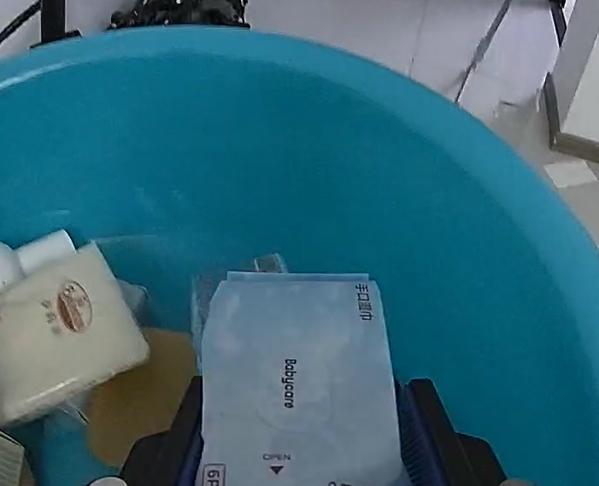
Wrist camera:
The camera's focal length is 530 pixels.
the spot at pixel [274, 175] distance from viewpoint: 22.5 cm
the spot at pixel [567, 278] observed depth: 13.9 cm
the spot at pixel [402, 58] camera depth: 164.4 cm
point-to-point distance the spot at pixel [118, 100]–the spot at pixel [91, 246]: 7.0 cm
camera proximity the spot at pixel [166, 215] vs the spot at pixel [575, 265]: the spot at pixel [575, 265]
